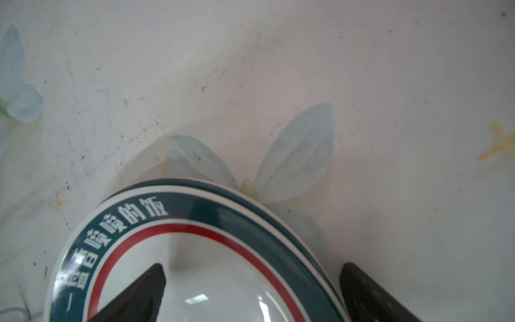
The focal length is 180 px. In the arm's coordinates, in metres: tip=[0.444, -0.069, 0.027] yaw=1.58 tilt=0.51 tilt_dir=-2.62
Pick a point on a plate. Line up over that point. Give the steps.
Plate: pixel (242, 271)
Where the gripper would land: (250, 273)
Error right in the image ~ -0.003 m
Error up in the image ~ 0.002 m
Image right, in the arm's axes = (cos(yaw), sin(yaw)) = (cos(1.58), sin(1.58)) = (-0.009, 1.000)
Image up, in the arm's axes = (-sin(yaw), cos(yaw)) = (-1.000, -0.009)
Move = error right * image right + error up * image up = -0.003 * (-0.009, 1.000) + 0.002 * (-1.000, -0.009) = (-0.002, -0.003) m
Target = tip + move = (0.444, -0.069) + (-0.002, -0.003) = (0.442, -0.072) m
Distance to move = sqrt((-0.002)**2 + (-0.003)**2) = 0.004 m
Lined up before the move (within 0.02 m)? 0.004 < 0.02, so yes
